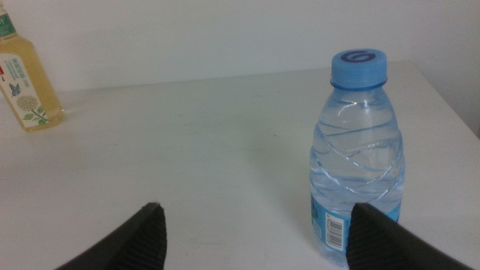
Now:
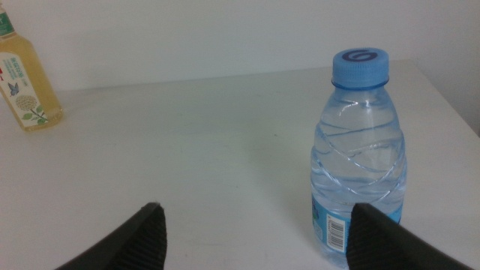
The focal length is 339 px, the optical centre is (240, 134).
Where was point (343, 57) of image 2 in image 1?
[342, 58]
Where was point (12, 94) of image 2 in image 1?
[13, 95]
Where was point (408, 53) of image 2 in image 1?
[407, 54]
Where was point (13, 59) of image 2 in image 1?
[14, 60]
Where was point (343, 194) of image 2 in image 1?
[342, 193]
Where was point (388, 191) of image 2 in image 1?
[386, 190]
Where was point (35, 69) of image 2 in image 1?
[36, 70]
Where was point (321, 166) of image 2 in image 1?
[320, 165]
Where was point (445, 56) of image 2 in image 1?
[444, 57]
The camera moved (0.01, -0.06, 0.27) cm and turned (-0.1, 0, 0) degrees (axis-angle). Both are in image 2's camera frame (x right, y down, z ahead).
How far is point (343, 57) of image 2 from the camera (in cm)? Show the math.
Same point in image 1: (342, 58)
Lens distortion: small
Corrected for the turn = (342, 58) rotated by (0.1, 0, 0) degrees = (342, 57)
Shift in x = 342 - 343 = -1 px, too small to triangulate
Estimated depth ≈ 19.6 cm
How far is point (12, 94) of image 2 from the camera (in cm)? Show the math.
Same point in image 1: (13, 95)
Lens distortion: small
Corrected for the turn = (13, 95) rotated by (0.1, 0, 0) degrees = (13, 94)
Shift in x = 13 - 12 = 1 px, too small to triangulate
Estimated depth ≈ 51.4 cm
